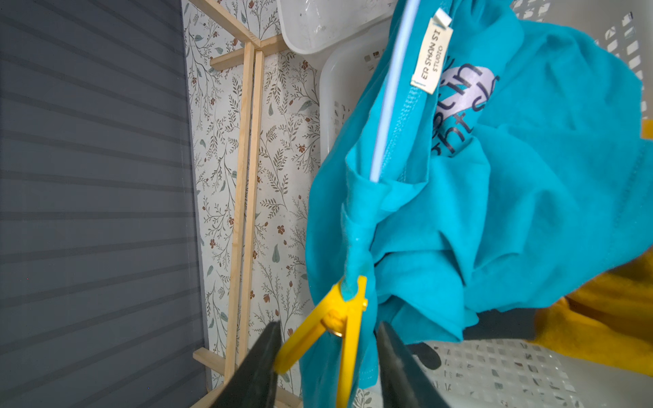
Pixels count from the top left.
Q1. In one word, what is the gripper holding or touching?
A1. Clothespin

Q2. Out of the yellow clothespin near (x=339, y=317) and the surface at (x=593, y=356), which one is the farther away?
A2. surface at (x=593, y=356)

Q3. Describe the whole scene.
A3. Black gripper fingers are at a yellow clothespin beside teal fabric that hangs along a pale rod. White plastic baskets and a yellow-orange cloth are on the right. On the left are light wooden bars, a white surface with a leaf pattern, and a dark grey ridged area.

Q4. Checking: how far is the surface at (x=303, y=95) from my camera right now (centimeters)?
A4. 40.7

Q5. Tell me how far into the scene the surface at (x=557, y=45) sits, measured from the camera. Answer in centimeters.
A5. 14.9

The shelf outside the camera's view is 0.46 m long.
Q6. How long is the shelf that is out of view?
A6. 0.46 m

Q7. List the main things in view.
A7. Teal fabric, yellow clothespin, pale rod, white baskets, yellow-orange cloth, wooden bars, leaf-patterned surface

Q8. Quick one: depth of the surface at (x=261, y=306) (centimeters)?
A8. 43.6

